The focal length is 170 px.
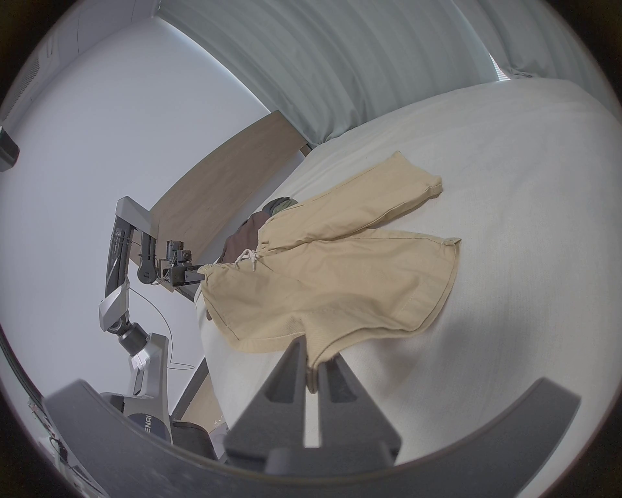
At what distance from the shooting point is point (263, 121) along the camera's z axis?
1099 mm

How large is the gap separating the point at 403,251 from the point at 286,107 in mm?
1516

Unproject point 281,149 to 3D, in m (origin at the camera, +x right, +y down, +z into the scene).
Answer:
(-0.225, -0.782, 1.190)

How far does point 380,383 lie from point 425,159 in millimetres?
402

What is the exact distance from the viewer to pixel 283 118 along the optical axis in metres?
1.191

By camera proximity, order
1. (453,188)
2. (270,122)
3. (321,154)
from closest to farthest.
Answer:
(453,188) < (321,154) < (270,122)

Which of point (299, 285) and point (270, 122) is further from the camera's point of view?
point (270, 122)

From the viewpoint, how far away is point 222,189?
3.124ft

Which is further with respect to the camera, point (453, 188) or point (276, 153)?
point (276, 153)

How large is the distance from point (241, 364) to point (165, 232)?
2.980 ft

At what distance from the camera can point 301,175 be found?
2.889ft

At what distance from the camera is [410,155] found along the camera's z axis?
33.4 cm

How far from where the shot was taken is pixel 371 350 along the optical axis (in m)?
0.155

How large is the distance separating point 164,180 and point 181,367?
4.028ft

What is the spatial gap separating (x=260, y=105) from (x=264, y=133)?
1.143 feet

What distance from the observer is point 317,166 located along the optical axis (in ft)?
2.634

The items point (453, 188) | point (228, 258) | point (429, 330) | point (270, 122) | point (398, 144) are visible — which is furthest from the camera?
point (270, 122)

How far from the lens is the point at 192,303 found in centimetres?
90.4

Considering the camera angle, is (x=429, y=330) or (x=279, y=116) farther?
(x=279, y=116)

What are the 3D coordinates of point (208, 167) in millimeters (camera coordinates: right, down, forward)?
(-642, -517, 900)

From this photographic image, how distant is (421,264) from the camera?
0.551 feet

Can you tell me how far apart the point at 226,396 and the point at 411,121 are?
38.20 inches

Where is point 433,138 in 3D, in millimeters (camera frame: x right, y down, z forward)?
(316, -283, 320)
